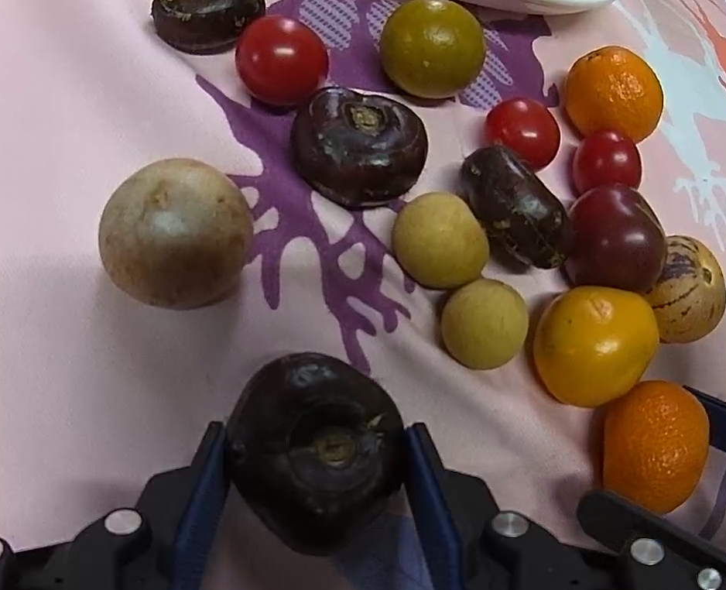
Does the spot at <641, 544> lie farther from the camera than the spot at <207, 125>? no
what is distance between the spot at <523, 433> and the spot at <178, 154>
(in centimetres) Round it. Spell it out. fourteen centimetres
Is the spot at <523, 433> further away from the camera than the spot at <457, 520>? yes
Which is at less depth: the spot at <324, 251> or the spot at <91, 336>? the spot at <91, 336>
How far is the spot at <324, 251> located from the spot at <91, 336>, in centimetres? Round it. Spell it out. seven centimetres
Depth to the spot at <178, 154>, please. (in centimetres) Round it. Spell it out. fourteen centimetres
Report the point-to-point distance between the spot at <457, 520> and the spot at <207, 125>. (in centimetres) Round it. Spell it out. thirteen centimetres
